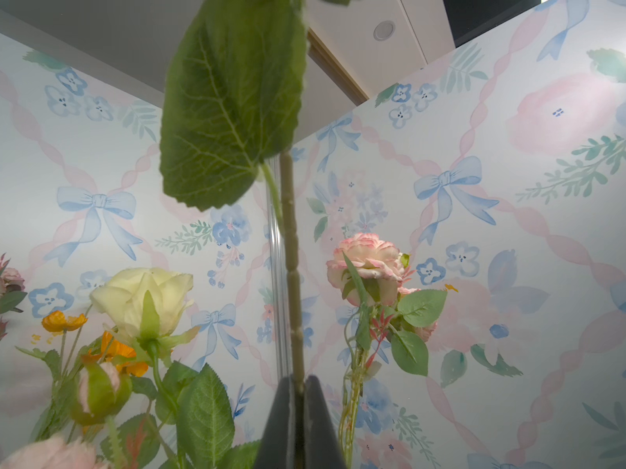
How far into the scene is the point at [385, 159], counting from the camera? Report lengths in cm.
74.4 centimetres
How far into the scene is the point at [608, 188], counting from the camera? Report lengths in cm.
49.7 centimetres
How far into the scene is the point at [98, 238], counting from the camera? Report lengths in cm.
53.7 centimetres
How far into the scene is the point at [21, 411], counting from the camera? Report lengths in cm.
40.1 centimetres
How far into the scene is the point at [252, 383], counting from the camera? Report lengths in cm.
78.2 centimetres
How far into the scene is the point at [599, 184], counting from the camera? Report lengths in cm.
50.4 centimetres
